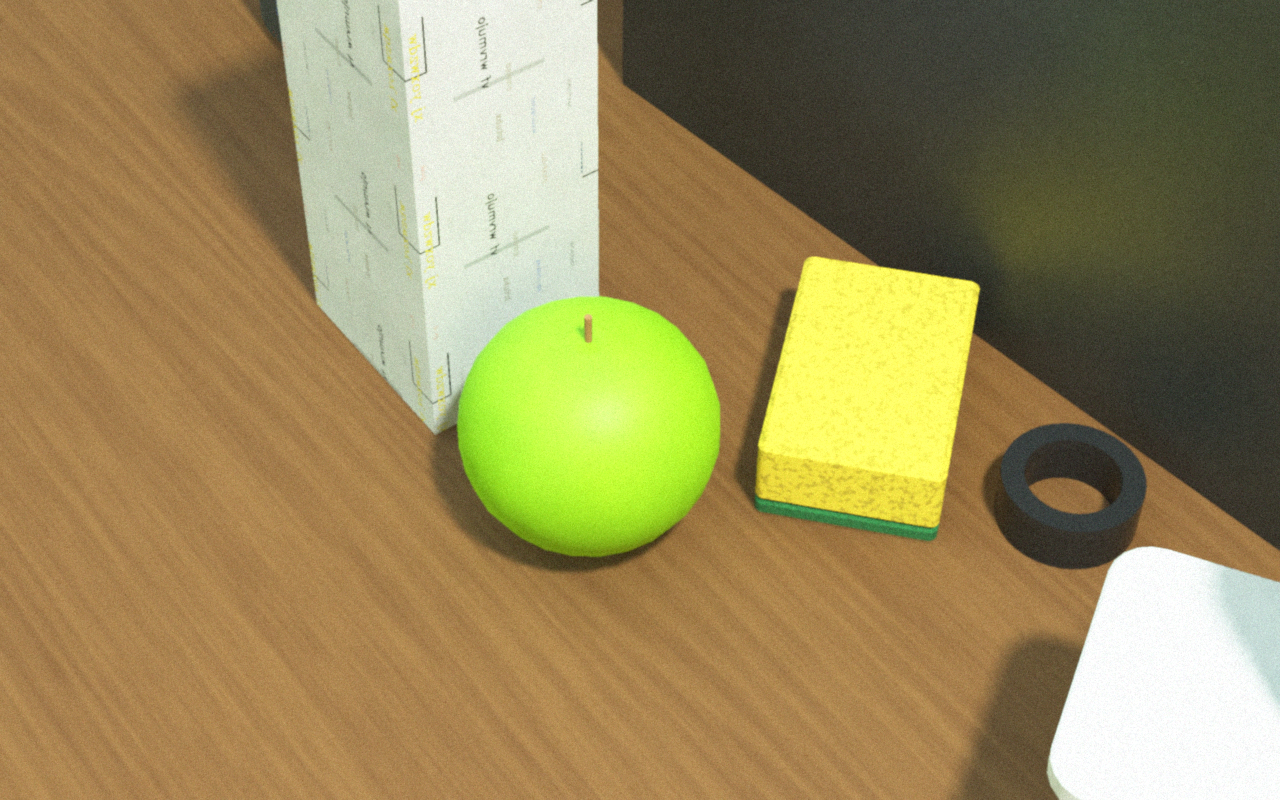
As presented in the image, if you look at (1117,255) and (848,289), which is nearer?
(1117,255)

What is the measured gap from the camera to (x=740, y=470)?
2.501 ft

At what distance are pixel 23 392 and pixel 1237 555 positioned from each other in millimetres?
415

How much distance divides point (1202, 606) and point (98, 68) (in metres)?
0.509

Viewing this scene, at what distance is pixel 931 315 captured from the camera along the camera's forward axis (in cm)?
76.7

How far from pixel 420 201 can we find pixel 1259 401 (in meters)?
0.270

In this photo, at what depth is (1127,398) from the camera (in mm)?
761

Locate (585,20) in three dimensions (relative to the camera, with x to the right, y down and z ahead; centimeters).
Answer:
(-1.7, -11.6, 69.1)

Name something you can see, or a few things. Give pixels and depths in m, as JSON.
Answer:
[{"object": "sponge", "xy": [866, 399], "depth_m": 0.740}]

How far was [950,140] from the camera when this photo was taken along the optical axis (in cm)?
76.4

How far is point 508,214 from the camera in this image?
724 millimetres

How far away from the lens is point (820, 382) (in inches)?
29.35

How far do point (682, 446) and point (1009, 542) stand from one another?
0.123 metres

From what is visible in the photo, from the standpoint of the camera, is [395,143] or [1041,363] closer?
[395,143]

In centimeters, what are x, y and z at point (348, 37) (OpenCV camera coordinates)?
(-8.8, -10.9, 68.0)

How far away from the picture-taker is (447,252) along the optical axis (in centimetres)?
71.7

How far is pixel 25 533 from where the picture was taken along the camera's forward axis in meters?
0.741

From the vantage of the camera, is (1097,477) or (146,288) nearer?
(1097,477)
